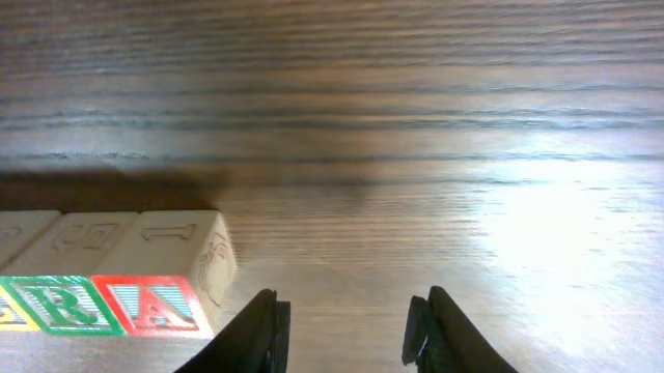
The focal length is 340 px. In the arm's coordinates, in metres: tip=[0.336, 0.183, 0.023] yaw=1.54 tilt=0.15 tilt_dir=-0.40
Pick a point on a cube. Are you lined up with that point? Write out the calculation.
Cube: pixel (162, 280)
Going straight down, the gripper lands at: (334, 232)
Error right in the picture ≈ -0.048 m
Error up in the picture ≈ 0.005 m (as if seen from straight overhead; perspective puts the point's pixel below the landing spot)
Picture right, in the arm's axes = (cos(yaw), sin(yaw)) = (cos(1.54), sin(1.54)) = (0.031, 1.000)
Picture up, in the arm's axes = (-sin(yaw), cos(yaw)) = (-1.000, 0.031)
Move = error right × picture right + error up × picture up = -0.048 × (0.031, 1.000) + 0.005 × (-1.000, 0.031) = (-0.006, -0.048) m
New position = tip + move = (0.336, 0.183) + (-0.006, -0.048) = (0.330, 0.135) m
Length of the move = √((-0.006)² + (-0.048)²) = 0.048 m
Lined up (within 0.02 m)? 0.048 ≥ 0.02, so no
